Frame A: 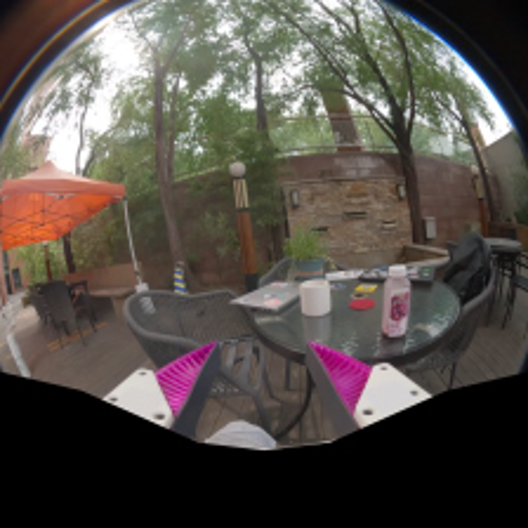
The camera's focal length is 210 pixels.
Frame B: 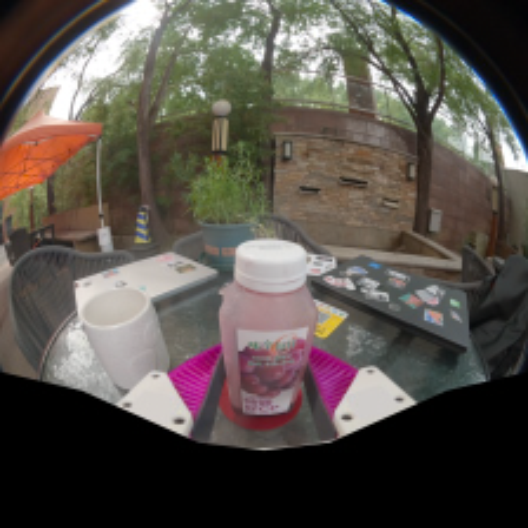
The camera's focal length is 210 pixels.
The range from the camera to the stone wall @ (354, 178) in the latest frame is 2.81m.
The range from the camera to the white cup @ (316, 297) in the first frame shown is 0.58m.
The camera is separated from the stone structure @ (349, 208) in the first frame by 3.44m.
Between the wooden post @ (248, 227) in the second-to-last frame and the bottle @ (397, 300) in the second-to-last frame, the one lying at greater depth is the wooden post.
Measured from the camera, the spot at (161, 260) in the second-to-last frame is 3.40m away.
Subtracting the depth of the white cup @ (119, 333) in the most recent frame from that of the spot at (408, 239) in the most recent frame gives 2.48m.
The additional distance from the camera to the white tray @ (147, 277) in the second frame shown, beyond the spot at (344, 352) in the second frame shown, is 0.16m.
